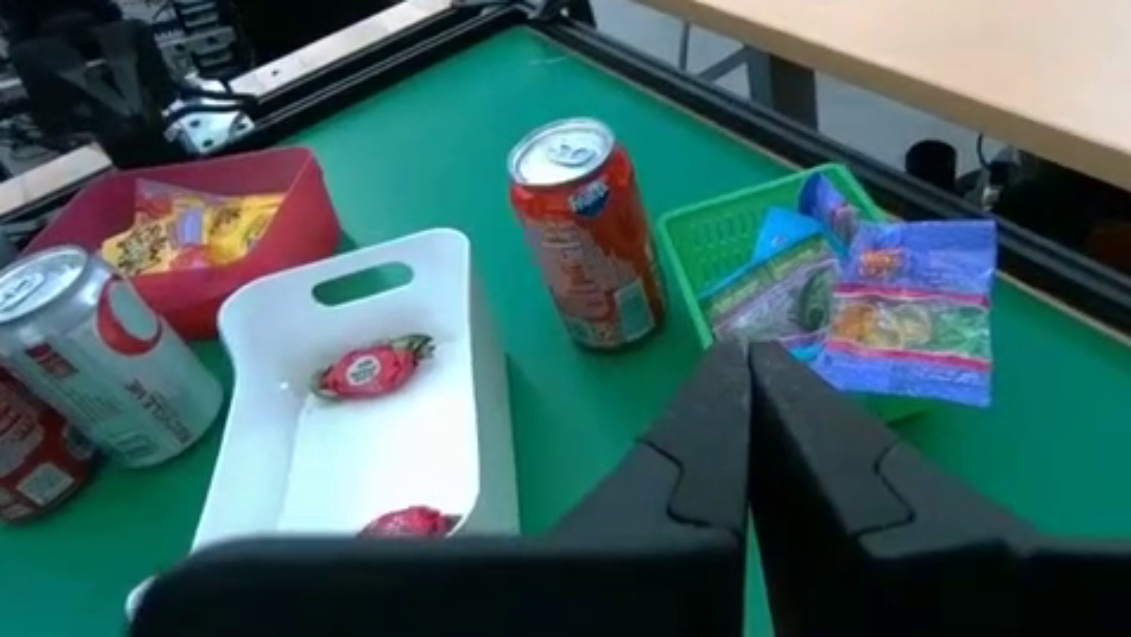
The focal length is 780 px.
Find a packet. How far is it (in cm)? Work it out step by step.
Location: (908, 329)
Edge pixels: (832, 308), (989, 314)
Size in the image = sqrt((989 - 832)^2 + (314 - 308)^2) = 157 px
True size: about 6.7 cm
Distance = focal length * true size / size in the image = 780 * 6.7 / 157 = 33.3 cm
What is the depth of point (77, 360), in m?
0.379
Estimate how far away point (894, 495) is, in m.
0.064
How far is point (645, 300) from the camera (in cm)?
42.4
